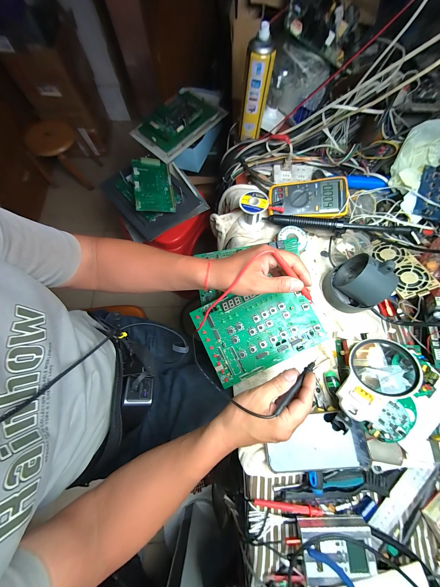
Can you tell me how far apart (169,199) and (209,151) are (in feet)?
1.114

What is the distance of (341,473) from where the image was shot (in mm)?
341

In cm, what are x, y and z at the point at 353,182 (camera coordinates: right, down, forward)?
(33.1, -27.5, 50.1)

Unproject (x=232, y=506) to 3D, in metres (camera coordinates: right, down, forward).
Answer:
(0.026, 0.436, 0.412)

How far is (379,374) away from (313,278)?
0.717 ft

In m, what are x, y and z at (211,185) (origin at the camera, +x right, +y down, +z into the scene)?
(-0.036, -0.476, 0.888)

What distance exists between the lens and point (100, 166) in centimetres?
133.5

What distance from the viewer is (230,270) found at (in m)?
0.278

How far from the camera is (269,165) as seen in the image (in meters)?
0.556

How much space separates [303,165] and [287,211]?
0.188 m

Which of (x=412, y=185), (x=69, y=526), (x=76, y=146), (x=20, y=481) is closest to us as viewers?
(x=20, y=481)

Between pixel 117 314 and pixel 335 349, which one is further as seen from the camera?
pixel 335 349

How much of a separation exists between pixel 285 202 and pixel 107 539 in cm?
62.6

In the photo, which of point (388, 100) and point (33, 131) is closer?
point (388, 100)

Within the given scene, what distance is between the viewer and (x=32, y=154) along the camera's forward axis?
115.1 cm

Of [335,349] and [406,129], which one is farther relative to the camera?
[406,129]

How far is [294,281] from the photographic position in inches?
10.93

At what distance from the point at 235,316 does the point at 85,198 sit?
5.285 ft

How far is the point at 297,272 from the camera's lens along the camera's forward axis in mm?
283

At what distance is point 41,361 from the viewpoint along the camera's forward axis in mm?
240

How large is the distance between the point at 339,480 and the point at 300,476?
6.1 centimetres

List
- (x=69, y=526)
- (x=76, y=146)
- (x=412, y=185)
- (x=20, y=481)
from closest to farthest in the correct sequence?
(x=20, y=481), (x=69, y=526), (x=412, y=185), (x=76, y=146)

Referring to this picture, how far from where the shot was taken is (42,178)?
1233 millimetres
